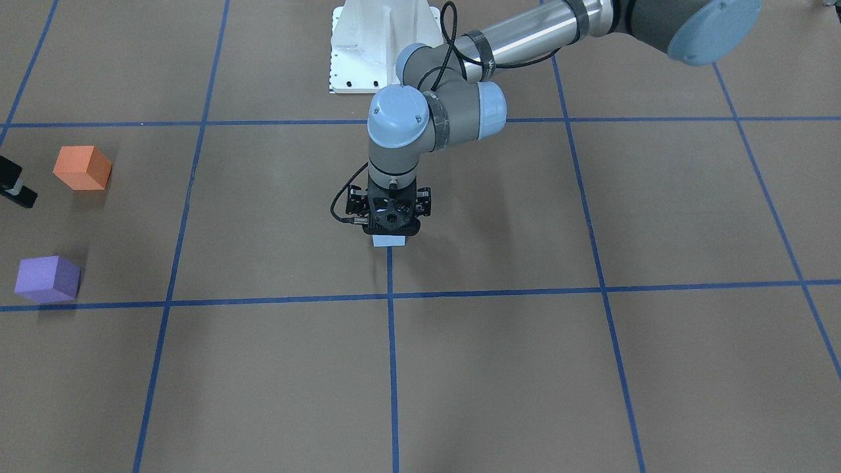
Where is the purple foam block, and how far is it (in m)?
(42, 279), 0.752 m
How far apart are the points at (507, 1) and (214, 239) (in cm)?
92.7
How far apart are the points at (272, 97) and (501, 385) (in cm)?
77.1
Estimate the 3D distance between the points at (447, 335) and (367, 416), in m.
0.19
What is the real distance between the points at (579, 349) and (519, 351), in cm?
10.9
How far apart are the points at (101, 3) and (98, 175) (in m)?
0.52
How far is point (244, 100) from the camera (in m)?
1.00
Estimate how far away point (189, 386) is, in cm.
75.3
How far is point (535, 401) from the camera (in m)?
0.77
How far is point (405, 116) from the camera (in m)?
0.56
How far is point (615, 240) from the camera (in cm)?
90.2
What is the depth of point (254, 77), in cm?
102.1
